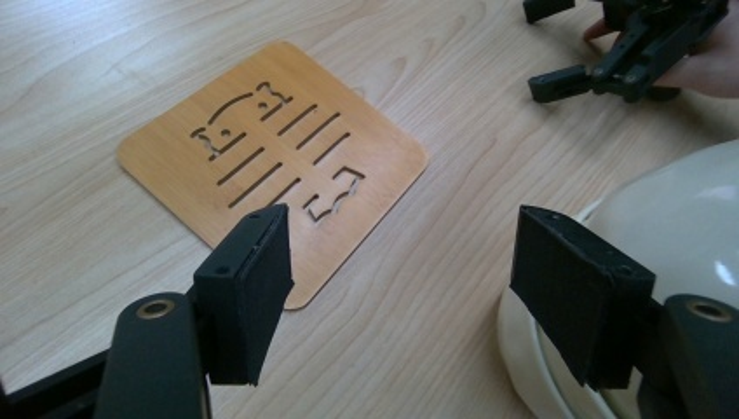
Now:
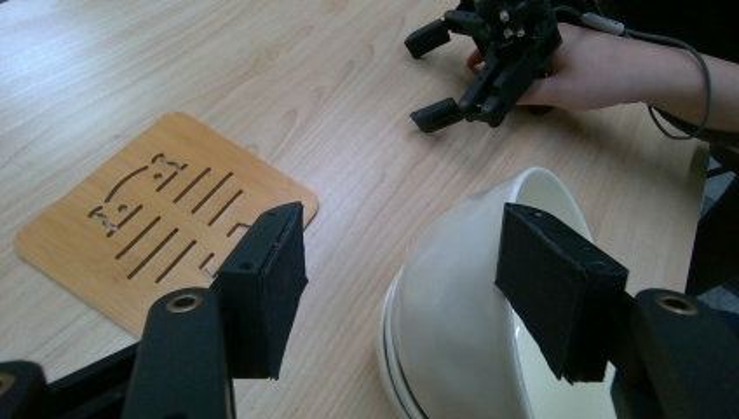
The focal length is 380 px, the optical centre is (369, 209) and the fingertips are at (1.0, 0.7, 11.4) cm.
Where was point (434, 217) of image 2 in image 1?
[546, 193]
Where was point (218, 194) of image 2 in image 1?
[324, 133]
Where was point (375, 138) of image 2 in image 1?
[486, 101]
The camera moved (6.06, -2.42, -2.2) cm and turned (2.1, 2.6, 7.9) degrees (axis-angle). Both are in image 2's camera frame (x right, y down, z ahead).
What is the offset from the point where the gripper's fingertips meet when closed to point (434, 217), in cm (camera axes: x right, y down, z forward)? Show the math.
Match in image 1: (546, 193)
Lens distortion: small
With the camera's turn undone = (546, 193) rotated by (-2.1, -2.6, -7.9) degrees = (522, 185)
Parallax in x = 522 - 434 = 88 px
Pixels from centre = 522 - 369 = 153 px
Depth = (focal length × move right - pixels from centre × move ahead) / parallax = (380 × 6.06 - 153 × (-2.2)) / 88 = (2302.8 - (-336.6)) / 88 = 2639.4 / 88 = 30.0 cm
Right of the camera = (x - centre x) × depth / focal length = (434 - 369) × 30.0 / 380 = 5.1 cm
Down from the camera = (y - centre y) × depth / focal length = (217 - 209) × 30.0 / 380 = 0.6 cm
Offset = (right, down, depth) - fingertips = (5.1, 0.6, 30.0) - (1.0, 0.7, 11.4) = (4.1, -0.1, 18.6) cm
Between the fingers? no
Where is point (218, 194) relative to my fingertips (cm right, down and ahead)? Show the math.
Match in image 1: (324, 133)
Lens distortion: small
With the camera's turn undone = (324, 133) rotated by (-2.1, -2.6, -7.9) degrees = (298, 155)
Parallax in x = 298 - 218 = 80 px
Pixels from centre = 298 - 369 = -71 px
Depth = (focal length × move right - pixels from centre × move ahead) / parallax = (380 × 6.06 - (-71) × (-2.2)) / 80 = (2302.8 - 156.2) / 80 = 2146.6 / 80 = 26.8 cm
Right of the camera = (x - centre x) × depth / focal length = (218 - 369) × 26.8 / 380 = -10.6 cm
Down from the camera = (y - centre y) × depth / focal length = (194 - 209) × 26.8 / 380 = -1.1 cm
Offset = (right, down, depth) - fingertips = (-10.6, -1.1, 26.8) - (1.0, 0.7, 11.4) = (-11.6, -1.8, 15.4) cm
Between the fingers? no
